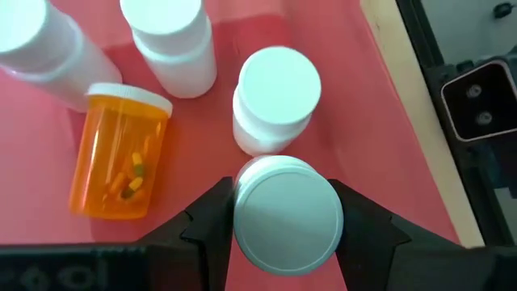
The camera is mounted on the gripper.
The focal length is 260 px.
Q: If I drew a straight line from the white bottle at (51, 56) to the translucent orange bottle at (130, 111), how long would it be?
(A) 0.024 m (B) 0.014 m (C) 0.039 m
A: (C)
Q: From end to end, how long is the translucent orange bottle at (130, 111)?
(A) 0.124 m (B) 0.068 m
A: (B)
